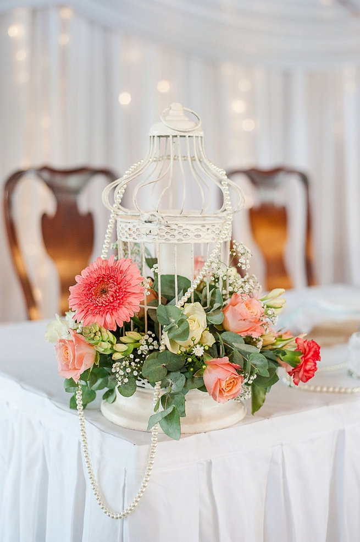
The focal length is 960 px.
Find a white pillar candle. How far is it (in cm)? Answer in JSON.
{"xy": [176, 259], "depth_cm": 129.1}
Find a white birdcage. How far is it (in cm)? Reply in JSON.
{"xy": [172, 243], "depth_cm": 128.3}
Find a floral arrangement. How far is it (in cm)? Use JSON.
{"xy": [185, 343], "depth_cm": 120.6}
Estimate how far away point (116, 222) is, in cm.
135.0
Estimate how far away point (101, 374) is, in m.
1.274
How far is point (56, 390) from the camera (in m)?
1.409
